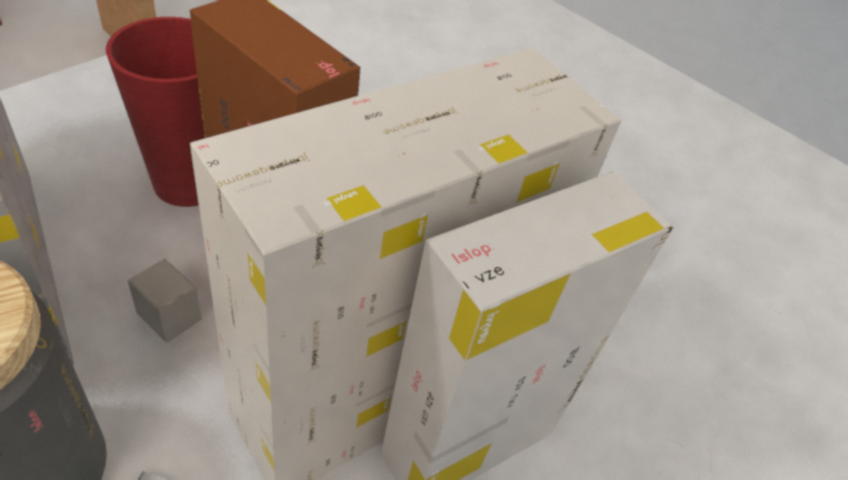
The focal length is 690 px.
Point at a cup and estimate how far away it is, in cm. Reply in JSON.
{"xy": [161, 101], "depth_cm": 40.5}
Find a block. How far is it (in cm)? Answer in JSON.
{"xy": [165, 300], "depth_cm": 38.8}
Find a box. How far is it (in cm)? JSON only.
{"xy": [513, 325], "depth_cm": 25.4}
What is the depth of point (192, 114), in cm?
42.0
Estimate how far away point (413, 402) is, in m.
0.311
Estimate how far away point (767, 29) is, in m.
2.281
